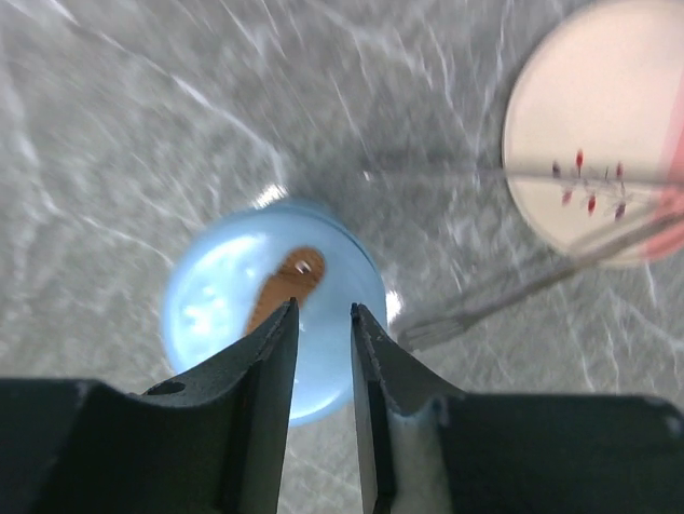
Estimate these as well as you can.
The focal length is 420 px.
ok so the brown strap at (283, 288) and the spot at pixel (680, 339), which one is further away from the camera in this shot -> spot at pixel (680, 339)
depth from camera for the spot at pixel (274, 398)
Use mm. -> 105
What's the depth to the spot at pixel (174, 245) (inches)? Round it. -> 13
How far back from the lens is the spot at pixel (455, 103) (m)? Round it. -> 0.34
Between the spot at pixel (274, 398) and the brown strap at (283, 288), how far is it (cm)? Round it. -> 8
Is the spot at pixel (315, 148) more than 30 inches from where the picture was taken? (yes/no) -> No.
